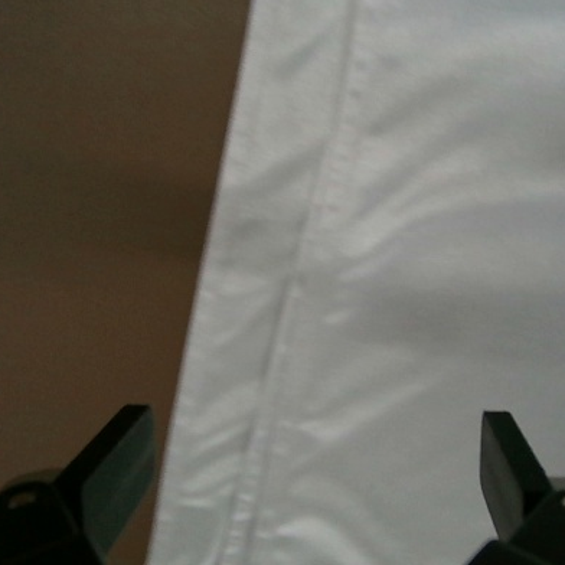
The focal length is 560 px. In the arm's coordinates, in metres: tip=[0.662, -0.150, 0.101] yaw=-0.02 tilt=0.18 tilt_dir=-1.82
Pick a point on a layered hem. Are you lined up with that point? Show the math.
Layered hem: pixel (254, 252)
Going straight down, the gripper lands at: (340, 301)
Error right in the picture ≈ -0.039 m
Error up in the picture ≈ 0.024 m
Picture right, in the arm's axes = (cos(yaw), sin(yaw)) = (cos(-0.02), sin(-0.02)) = (1.000, -0.020)
Picture up, in the arm's axes = (-sin(yaw), cos(yaw)) = (0.020, 1.000)
Move = error right × picture right + error up × picture up = -0.039 × (1.000, -0.020) + 0.024 × (0.020, 1.000) = (-0.039, 0.025) m
New position = tip + move = (0.662, -0.150) + (-0.039, 0.025) = (0.623, -0.125) m
Length of the move = √((-0.039)² + 0.025²) = 0.046 m
Lined up (within 0.02 m)? 0.046 ≥ 0.02, so no
